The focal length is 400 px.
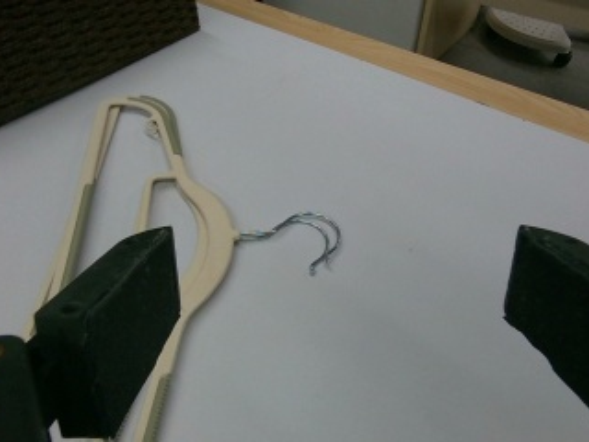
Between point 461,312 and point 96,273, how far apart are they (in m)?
0.25

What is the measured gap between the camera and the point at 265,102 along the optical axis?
434mm

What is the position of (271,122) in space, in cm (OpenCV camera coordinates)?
(-2.3, -10.1, 40.9)

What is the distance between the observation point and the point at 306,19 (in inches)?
24.10

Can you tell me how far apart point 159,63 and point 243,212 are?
0.917 feet

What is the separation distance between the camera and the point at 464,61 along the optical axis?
5.450 feet

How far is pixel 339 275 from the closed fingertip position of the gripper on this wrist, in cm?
17.9

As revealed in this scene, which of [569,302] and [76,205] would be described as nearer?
[569,302]

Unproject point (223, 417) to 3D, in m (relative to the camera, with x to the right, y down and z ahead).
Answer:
(-0.040, 0.111, 0.227)

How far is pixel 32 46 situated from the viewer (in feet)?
1.33

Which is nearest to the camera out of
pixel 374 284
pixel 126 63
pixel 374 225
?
pixel 374 284

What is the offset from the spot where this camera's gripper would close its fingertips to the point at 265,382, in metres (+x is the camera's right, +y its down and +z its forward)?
(-0.029, 0.090, 0.128)

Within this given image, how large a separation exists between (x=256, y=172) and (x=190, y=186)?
5.9 cm

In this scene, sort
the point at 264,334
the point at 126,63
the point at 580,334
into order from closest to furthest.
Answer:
the point at 580,334, the point at 264,334, the point at 126,63

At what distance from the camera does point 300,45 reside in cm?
51.8

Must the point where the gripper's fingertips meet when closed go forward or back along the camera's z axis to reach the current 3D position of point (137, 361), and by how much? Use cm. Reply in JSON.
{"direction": "back", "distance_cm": 3.5}

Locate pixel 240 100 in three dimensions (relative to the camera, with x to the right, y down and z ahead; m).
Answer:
(-0.059, -0.131, 0.437)

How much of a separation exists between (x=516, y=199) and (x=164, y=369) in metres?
0.30

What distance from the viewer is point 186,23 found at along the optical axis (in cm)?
52.9

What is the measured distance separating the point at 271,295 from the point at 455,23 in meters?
1.77

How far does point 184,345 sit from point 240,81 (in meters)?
0.32

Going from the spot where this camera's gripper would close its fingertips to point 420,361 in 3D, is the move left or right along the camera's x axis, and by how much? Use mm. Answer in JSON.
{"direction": "right", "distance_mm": 65}

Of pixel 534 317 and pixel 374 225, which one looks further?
pixel 374 225

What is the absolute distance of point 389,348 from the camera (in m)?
0.25

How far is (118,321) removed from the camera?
7.1cm

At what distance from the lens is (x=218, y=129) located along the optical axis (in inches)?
15.91

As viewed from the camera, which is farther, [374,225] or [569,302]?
[374,225]
